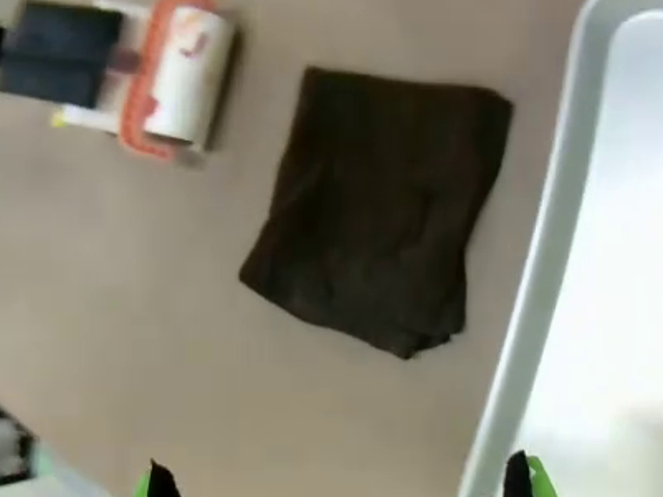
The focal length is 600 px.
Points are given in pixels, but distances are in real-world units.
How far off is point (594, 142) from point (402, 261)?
13.2 centimetres

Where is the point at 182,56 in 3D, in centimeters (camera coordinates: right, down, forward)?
(-11.1, -14.7, 43.4)

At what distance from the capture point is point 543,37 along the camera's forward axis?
0.336m

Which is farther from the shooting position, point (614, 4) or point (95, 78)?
point (95, 78)

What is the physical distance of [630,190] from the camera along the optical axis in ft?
0.978

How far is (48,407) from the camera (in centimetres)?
57.6

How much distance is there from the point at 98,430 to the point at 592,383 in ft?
1.439

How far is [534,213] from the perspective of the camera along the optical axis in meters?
0.329

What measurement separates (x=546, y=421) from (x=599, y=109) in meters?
0.175

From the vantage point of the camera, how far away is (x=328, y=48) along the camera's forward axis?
42.4cm

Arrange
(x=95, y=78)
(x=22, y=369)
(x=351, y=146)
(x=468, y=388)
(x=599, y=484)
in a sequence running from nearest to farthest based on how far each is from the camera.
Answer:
(x=599, y=484)
(x=468, y=388)
(x=351, y=146)
(x=95, y=78)
(x=22, y=369)

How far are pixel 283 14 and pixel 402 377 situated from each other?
29.0 cm

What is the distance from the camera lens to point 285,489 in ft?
1.312

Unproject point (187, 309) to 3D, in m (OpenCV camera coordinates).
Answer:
(-0.115, 0.048, 0.471)

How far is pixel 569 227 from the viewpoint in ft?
1.014

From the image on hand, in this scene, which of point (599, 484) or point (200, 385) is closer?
point (599, 484)

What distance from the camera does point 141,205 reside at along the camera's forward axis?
1.700 feet

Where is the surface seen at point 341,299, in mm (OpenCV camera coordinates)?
(6, 32, 377)

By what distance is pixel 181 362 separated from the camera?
46.9 cm

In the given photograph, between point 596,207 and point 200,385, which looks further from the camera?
point 200,385

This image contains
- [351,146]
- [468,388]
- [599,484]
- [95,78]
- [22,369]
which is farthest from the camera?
[22,369]

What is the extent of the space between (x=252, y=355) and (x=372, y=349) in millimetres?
100

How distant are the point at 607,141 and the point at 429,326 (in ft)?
0.483
